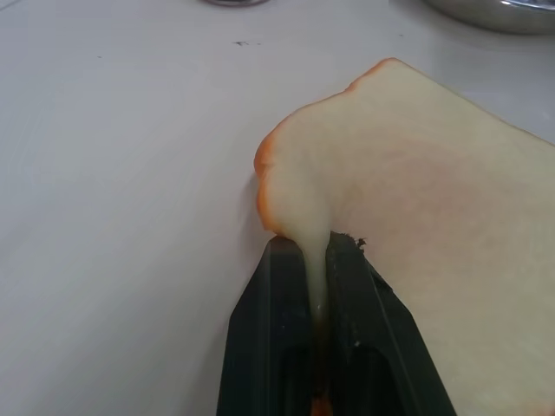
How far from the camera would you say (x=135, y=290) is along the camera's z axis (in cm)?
10.2

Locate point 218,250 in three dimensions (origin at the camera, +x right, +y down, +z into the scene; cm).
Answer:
(-1.8, 1.2, 10.6)

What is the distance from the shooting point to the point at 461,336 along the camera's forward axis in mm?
87

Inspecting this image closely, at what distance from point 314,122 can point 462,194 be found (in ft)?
0.179

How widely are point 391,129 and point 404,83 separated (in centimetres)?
2.6

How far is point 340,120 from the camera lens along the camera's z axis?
0.394 feet

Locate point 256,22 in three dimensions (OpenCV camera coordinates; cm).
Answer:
(-1.2, -10.8, 19.3)

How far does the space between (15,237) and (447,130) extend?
15.4 centimetres

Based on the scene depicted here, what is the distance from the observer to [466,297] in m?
0.093

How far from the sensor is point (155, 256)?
0.108 meters

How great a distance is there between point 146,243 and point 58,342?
0.036 metres

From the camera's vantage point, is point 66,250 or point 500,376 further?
point 66,250

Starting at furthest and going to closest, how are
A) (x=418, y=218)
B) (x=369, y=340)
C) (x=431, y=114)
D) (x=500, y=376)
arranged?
(x=431, y=114)
(x=418, y=218)
(x=500, y=376)
(x=369, y=340)

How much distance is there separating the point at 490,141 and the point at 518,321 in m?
0.068

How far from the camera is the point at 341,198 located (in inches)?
4.14

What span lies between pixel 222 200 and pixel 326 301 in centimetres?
5.4

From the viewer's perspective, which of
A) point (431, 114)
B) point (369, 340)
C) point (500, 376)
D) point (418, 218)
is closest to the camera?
point (369, 340)

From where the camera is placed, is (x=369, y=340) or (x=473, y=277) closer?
(x=369, y=340)

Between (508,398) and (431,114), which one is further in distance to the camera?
(431,114)

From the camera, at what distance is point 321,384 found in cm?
7.0

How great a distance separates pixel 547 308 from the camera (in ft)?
0.308

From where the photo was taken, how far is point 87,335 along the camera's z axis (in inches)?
3.73

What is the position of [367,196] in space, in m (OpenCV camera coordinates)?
(0.028, -0.004, 0.107)
